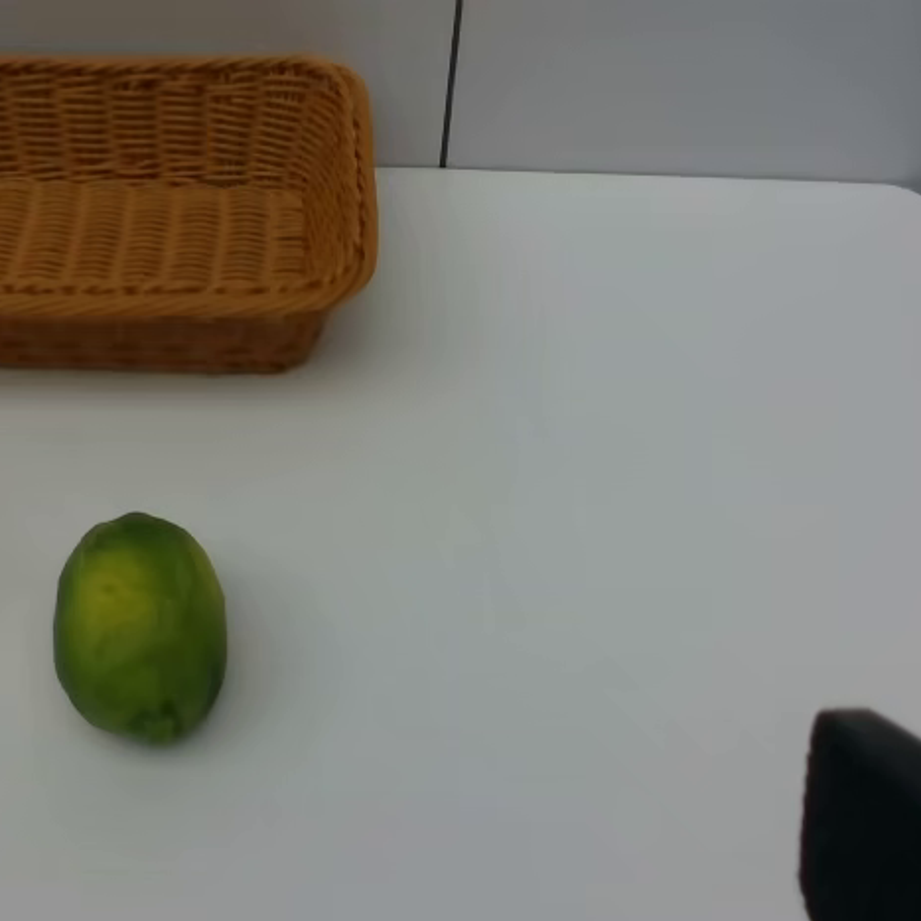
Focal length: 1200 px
Aligning the TCP with the green lime at [141, 626] requires a shift to the left.
To be level with the green lime at [141, 626], the gripper must still advance 23.8 centimetres.
